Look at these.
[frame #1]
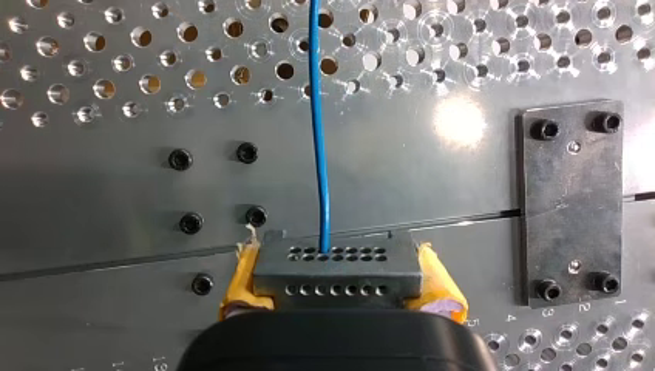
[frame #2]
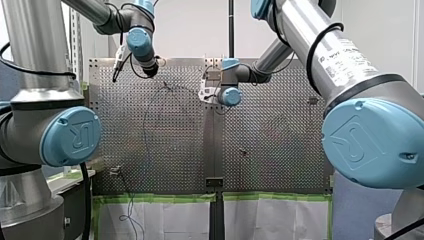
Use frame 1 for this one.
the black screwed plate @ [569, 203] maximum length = 99mm
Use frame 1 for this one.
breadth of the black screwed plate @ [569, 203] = 51mm
